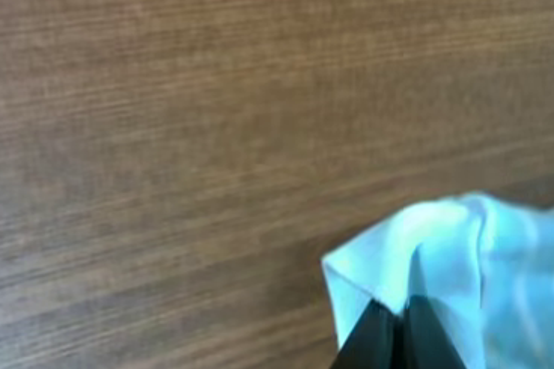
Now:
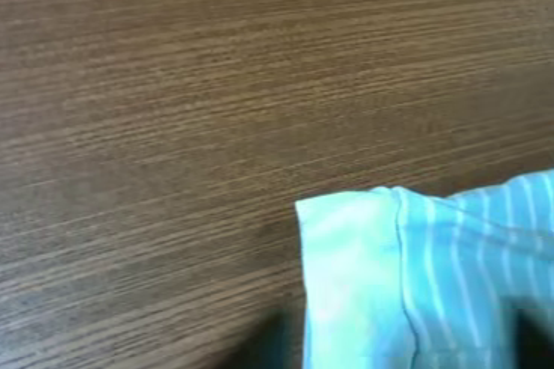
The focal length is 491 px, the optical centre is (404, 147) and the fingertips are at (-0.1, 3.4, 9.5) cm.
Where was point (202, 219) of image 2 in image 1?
[199, 231]
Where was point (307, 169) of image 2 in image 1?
[358, 158]
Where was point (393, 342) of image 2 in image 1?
out of view
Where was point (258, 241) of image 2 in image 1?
[287, 267]
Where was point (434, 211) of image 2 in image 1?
[533, 230]
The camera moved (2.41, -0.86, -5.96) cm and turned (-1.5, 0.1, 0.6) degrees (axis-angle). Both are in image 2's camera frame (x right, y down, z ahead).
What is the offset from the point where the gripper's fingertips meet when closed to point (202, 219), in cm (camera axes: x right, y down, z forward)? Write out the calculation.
Match in image 1: (199, 231)
Lens distortion: small
Corrected for the turn = (199, 231) rotated by (1.5, -0.1, -0.6) degrees = (200, 220)
Disparity in x = 200 - 202 = -2 px, too small to triangulate
Estimated depth ~ 16.5 cm
Right of the camera = (x - centre x) * depth / focal length = (202 - 404) * 16.5 / 491 = -6.8 cm
Down from the camera = (y - centre y) * depth / focal length = (219 - 147) * 16.5 / 491 = 2.4 cm
Offset = (right, down, depth) - fingertips = (-6.8, 2.4, 16.5) - (-0.1, 3.4, 9.5) = (-6.7, -1.0, 7.0) cm
Between the fingers? no
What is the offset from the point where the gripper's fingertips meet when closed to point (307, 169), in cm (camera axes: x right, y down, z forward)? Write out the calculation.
Match in image 1: (358, 158)
Lens distortion: small
Corrected for the turn = (358, 158) rotated by (1.5, -0.1, -0.6) degrees = (357, 146)
Disparity in x = 357 - 307 = 50 px
Pixels from centre = 357 - 404 = -47 px
Depth = (focal length * move right - pixels from centre * move ahead) / disparity = (491 * 2.41 - (-47) * (-5.96)) / 50 = (1183.31 - 280.12) / 50 = 903.19 / 50 = 18.1 cm
Right of the camera = (x - centre x) * depth / focal length = (307 - 404) * 18.1 / 491 = -3.6 cm
Down from the camera = (y - centre y) * depth / focal length = (169 - 147) * 18.1 / 491 = 0.8 cm
Offset = (right, down, depth) - fingertips = (-3.6, 0.8, 18.1) - (-0.1, 3.4, 9.5) = (-3.5, -2.6, 8.6) cm
Between the fingers? no
